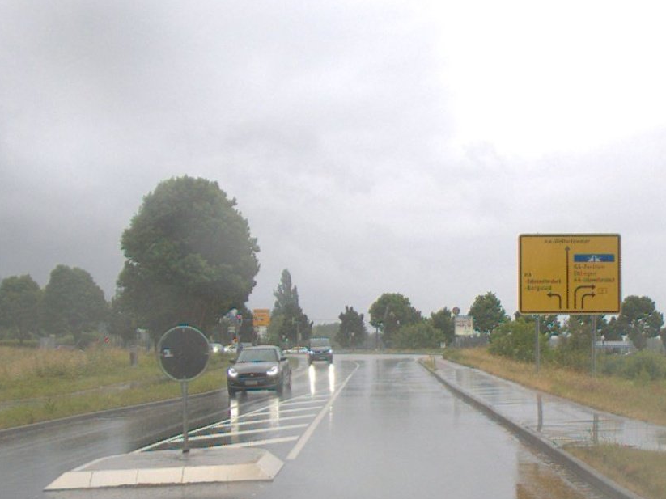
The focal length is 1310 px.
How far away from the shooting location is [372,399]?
4580 cm

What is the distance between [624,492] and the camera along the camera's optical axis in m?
12.6

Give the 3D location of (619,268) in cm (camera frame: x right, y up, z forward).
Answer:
(1007, -64, 4531)

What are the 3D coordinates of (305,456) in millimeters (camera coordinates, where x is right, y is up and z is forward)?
(-387, -2749, 18186)

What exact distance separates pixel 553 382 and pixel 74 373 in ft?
67.9

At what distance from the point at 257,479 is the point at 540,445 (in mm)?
6064

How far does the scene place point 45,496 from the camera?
14.5 metres

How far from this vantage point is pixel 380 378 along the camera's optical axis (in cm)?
4585

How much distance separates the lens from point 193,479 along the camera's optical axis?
47.8 ft

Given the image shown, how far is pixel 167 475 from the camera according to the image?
14575 millimetres

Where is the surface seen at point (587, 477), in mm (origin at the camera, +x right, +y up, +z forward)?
(2906, -2486, 14651)

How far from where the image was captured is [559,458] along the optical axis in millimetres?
16955

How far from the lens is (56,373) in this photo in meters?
48.5

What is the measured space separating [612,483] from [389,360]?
32.3 metres

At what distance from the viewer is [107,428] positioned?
31623 mm

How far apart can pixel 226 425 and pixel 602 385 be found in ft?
33.7

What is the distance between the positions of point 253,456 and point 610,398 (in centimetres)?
1554
